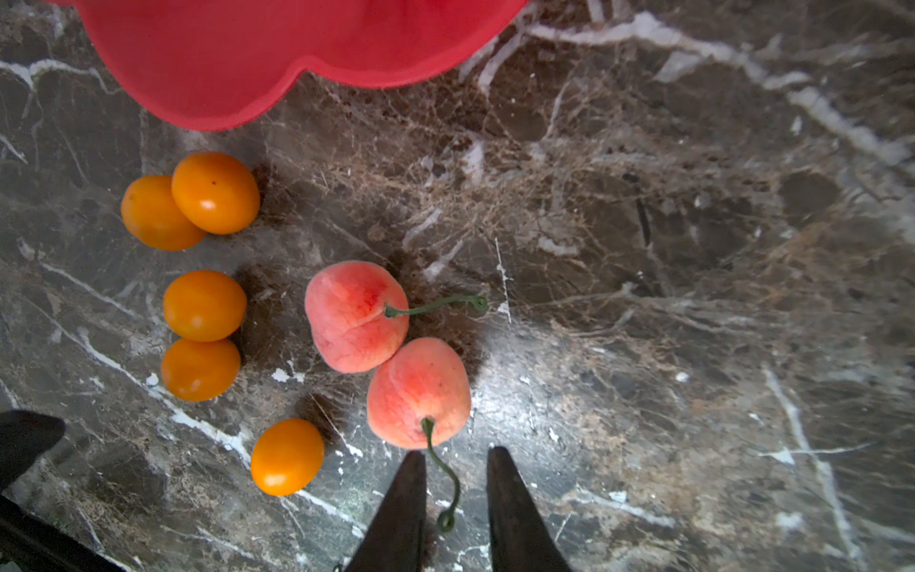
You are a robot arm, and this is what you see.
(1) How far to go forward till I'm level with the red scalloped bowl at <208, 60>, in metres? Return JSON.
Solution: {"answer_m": 0.07}
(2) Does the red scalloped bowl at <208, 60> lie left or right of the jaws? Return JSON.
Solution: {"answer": "left"}
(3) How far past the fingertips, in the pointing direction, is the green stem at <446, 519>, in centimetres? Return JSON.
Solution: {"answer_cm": 4}
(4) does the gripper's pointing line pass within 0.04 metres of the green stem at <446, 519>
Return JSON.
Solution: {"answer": false}
